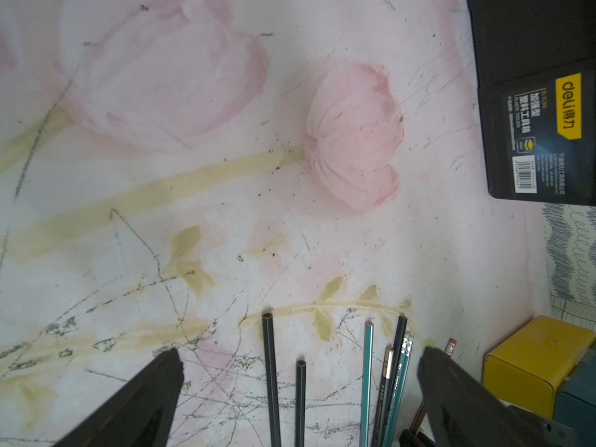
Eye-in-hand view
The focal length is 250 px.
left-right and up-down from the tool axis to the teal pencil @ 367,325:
6.0 cm to the right / 9.3 cm down
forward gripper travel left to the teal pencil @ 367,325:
10.2 cm
